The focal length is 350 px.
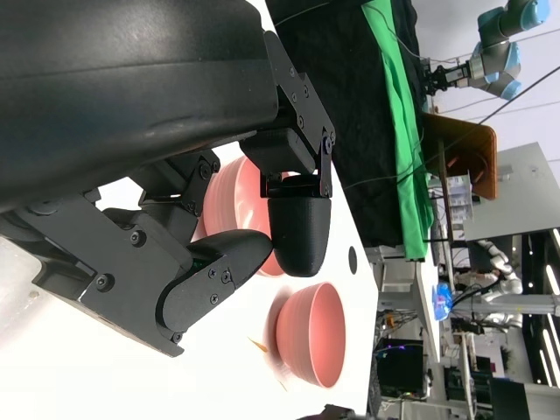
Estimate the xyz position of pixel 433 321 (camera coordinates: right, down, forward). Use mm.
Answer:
(602, 453, 1397)

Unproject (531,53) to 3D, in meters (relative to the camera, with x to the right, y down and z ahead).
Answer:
(1.119, -0.709, 1.558)

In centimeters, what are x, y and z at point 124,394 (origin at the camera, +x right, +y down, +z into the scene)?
(-10.7, 12.4, 23.0)

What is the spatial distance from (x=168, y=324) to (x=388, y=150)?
90.1 centimetres

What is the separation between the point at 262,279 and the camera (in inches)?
15.75

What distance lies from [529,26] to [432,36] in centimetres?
62.4

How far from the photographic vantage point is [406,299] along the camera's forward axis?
154.1 cm

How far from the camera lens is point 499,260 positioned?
2485 mm

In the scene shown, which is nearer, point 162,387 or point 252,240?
point 252,240

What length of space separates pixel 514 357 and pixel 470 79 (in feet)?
10.78

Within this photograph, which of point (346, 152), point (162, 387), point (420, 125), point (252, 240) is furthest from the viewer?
point (420, 125)

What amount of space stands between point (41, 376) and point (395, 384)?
2837mm

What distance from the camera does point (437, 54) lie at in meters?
1.61

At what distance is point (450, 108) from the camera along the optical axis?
65.92 inches

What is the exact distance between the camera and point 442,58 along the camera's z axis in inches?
63.66

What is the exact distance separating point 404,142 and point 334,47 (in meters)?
0.30

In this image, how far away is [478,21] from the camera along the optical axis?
1.10 m

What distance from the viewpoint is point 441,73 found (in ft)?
4.04

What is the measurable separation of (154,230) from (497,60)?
1.36 metres

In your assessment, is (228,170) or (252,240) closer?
(252,240)

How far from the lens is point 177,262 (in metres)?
0.09

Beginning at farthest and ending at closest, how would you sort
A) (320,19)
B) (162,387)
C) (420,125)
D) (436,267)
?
(436,267) → (420,125) → (320,19) → (162,387)
